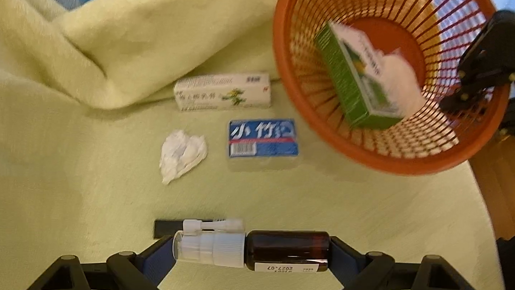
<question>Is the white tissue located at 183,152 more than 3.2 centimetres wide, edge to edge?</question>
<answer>Yep</answer>
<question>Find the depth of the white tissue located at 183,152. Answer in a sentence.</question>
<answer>The white tissue located at 183,152 sits about 29.7 centimetres away.</answer>
